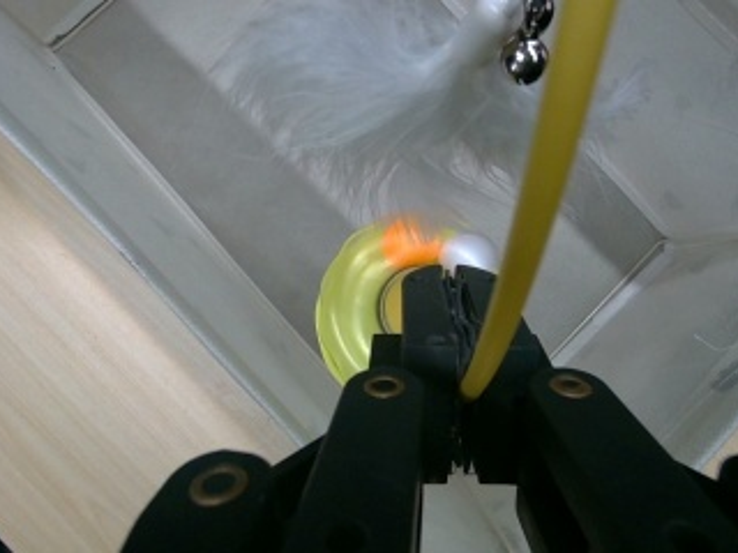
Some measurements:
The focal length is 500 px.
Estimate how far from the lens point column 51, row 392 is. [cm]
40.0 centimeters.

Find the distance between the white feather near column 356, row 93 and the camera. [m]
0.390 meters.

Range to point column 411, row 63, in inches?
15.2 inches.

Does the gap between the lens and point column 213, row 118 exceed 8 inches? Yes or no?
Yes.

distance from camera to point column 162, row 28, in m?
0.407 meters.

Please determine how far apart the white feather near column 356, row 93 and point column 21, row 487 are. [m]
0.394 meters.

